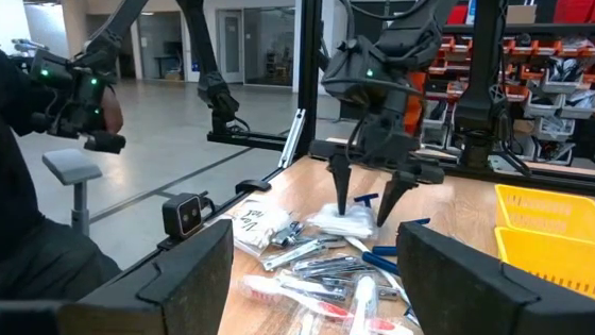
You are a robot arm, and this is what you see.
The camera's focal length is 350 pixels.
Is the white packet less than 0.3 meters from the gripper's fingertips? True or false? false
